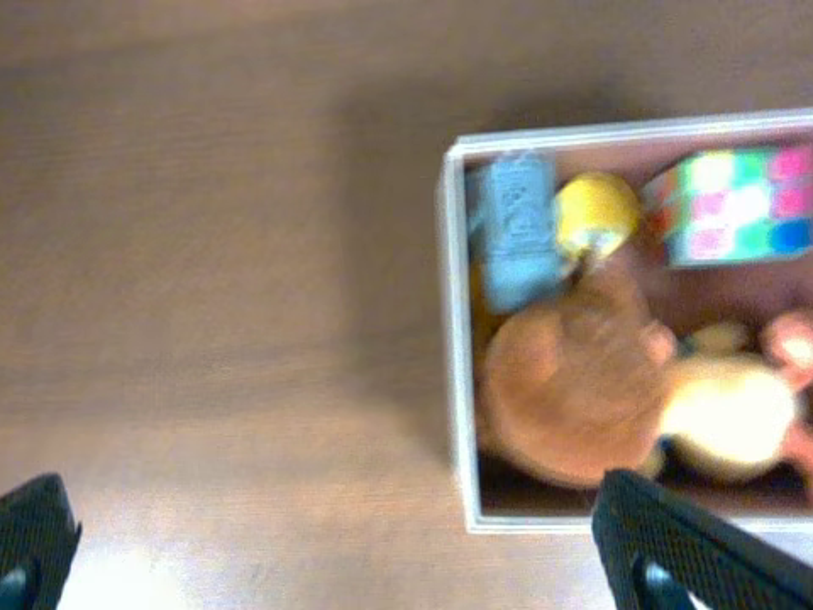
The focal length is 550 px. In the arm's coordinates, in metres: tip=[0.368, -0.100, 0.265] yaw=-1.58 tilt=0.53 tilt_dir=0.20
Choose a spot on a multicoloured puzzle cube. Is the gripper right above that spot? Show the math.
Multicoloured puzzle cube: pixel (729, 202)
Going straight down, the gripper lands at: (389, 381)
Gap right in the picture ≈ 0.184 m
Gap up in the picture ≈ 0.102 m
Picture right, in the arm's axes = (cos(yaw), sin(yaw)) = (cos(-1.58), sin(-1.58)) = (-0.009, -1.000)
Picture up, in the arm's axes = (-sin(yaw), cos(yaw)) = (1.000, -0.009)
Move = gap right * picture right + gap up * picture up = 0.184 * (-0.009, -1.000) + 0.102 * (1.000, -0.009) = (0.100, -0.185) m
Goal = tip + move = (0.368, -0.100) + (0.100, -0.185) = (0.468, -0.285) m
Distance to move = sqrt(0.100^2 + (-0.185)^2) = 0.210 m
Lined up (within 0.02 m)? 0.210 >= 0.02, so no
